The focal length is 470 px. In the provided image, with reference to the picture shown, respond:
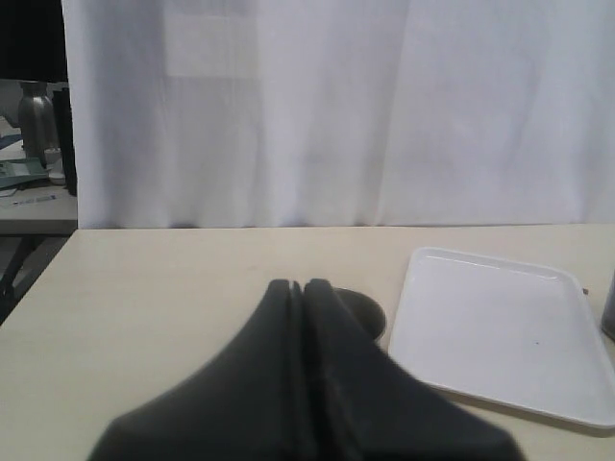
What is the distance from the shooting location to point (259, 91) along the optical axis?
2.026 feet

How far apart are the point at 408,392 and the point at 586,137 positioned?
2.406ft

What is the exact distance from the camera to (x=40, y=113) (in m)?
1.061

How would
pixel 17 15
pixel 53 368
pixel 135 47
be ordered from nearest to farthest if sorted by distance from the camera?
pixel 53 368
pixel 135 47
pixel 17 15

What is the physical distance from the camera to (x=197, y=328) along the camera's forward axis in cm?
47.3

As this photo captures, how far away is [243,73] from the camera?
606mm

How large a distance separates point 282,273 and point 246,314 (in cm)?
8.7

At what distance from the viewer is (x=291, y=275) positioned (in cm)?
54.3

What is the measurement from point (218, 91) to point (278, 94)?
77 mm

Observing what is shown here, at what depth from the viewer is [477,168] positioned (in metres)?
0.685

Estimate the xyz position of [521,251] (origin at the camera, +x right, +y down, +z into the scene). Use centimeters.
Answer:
(29.2, 5.7, 64.6)

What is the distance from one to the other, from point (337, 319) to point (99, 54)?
0.589 metres

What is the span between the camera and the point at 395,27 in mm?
595

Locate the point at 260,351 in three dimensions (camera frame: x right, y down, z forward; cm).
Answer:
(-0.8, 2.4, 8.1)

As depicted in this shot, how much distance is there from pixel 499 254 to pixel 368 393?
0.625 meters

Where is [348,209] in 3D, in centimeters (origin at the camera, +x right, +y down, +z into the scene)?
(6.3, 0.1, 70.0)

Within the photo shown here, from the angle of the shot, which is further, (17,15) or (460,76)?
(17,15)

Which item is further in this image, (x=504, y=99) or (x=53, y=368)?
(x=504, y=99)

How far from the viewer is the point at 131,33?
577 millimetres

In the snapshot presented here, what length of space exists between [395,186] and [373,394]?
0.637m

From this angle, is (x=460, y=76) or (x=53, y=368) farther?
(x=460, y=76)

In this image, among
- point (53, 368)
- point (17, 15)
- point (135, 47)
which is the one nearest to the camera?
point (53, 368)

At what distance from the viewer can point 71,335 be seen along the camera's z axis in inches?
18.12
